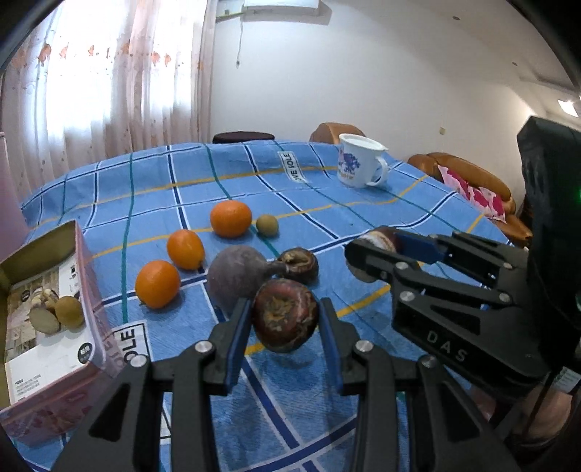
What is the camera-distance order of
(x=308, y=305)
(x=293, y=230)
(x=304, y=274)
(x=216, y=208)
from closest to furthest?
(x=308, y=305)
(x=304, y=274)
(x=216, y=208)
(x=293, y=230)

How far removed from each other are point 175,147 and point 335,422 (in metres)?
0.469

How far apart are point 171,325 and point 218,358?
94 mm

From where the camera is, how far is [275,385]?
0.118 meters

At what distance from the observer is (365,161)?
0.392m

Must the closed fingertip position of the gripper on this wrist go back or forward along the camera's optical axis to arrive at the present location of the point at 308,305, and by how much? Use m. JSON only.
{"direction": "back", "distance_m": 0.019}

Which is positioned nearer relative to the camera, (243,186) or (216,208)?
(216,208)

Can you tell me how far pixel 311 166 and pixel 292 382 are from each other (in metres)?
0.427

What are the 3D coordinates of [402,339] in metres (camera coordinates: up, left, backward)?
(-0.073, -0.095, -0.150)

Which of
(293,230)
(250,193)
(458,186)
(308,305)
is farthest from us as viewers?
(458,186)

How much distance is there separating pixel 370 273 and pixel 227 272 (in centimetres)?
9.0

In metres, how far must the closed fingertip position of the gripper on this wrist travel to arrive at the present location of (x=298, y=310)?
0.023

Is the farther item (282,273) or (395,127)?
(395,127)

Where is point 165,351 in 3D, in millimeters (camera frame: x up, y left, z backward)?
(-71, 82, -126)

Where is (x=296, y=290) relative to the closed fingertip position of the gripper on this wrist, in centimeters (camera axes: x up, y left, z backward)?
(1.2, -0.7, 1.3)

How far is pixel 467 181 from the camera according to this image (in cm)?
185.7

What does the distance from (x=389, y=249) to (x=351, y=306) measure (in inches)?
2.48

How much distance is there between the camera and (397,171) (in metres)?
0.444

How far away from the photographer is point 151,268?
150 mm

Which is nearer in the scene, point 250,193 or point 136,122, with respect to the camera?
point 250,193

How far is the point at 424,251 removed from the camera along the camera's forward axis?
0.134m

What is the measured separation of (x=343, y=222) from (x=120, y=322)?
0.275 metres

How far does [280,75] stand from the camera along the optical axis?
73.77 inches

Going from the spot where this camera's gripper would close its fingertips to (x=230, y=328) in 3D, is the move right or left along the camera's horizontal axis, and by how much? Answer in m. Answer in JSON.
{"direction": "left", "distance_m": 0.023}

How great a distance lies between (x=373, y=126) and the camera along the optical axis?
2.137 m

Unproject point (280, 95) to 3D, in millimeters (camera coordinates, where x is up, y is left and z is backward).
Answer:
(1677, 41, -2015)

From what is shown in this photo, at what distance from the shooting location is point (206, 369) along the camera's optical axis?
6.8 cm
